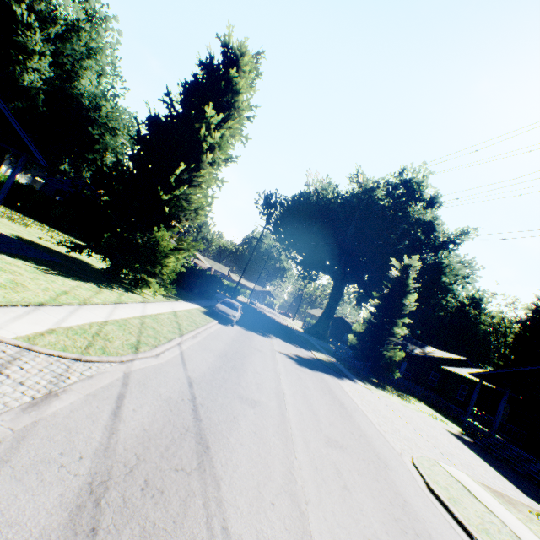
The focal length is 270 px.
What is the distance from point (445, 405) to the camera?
1243 inches

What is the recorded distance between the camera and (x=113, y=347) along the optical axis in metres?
7.03

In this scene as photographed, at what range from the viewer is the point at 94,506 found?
9.85 ft

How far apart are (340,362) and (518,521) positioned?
22.7m

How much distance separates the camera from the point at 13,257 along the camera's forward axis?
11258mm

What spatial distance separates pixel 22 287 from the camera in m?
8.50

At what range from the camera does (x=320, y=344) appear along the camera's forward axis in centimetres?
4256

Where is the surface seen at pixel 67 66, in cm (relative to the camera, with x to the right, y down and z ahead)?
(-1655, -1669, 2211)

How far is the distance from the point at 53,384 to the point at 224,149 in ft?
53.6

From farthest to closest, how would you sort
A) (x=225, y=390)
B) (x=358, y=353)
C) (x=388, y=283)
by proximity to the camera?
1. (x=388, y=283)
2. (x=358, y=353)
3. (x=225, y=390)

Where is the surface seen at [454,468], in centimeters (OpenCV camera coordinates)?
(709, 764, 1038)

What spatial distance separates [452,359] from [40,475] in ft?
133

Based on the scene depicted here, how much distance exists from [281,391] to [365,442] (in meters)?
3.20

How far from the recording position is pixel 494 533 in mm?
6613

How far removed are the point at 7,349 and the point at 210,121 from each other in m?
15.0

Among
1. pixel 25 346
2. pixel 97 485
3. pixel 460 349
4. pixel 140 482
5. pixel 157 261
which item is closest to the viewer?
pixel 97 485

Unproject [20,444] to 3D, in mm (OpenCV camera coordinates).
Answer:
(-3059, 2138, 3312)

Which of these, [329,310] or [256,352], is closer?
[256,352]

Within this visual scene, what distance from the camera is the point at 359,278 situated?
52.2 m

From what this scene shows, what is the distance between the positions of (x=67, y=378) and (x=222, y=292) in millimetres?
57371

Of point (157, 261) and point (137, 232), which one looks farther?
point (157, 261)

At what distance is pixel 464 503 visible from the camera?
757 centimetres

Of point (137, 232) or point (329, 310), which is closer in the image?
point (137, 232)
